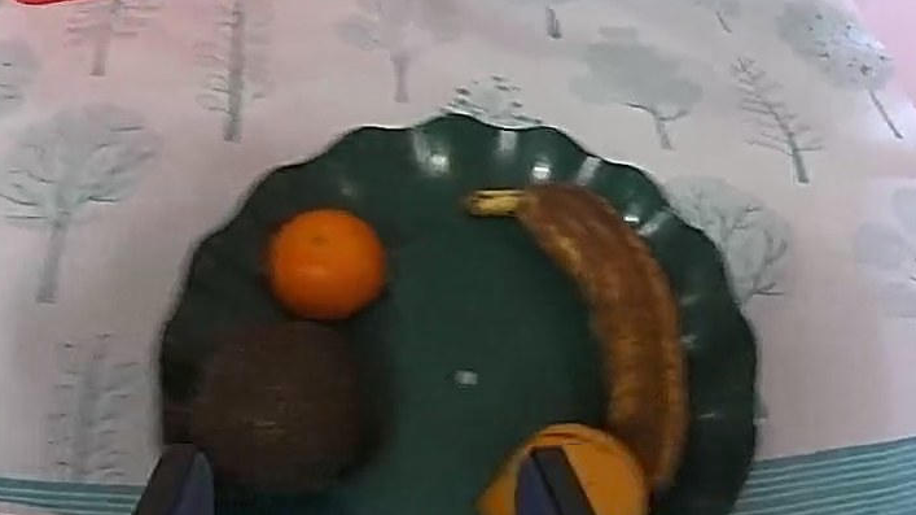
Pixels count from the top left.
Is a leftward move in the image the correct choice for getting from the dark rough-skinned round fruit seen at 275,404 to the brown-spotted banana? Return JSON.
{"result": "no"}
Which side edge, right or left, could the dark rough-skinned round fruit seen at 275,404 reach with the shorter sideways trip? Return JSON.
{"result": "left"}
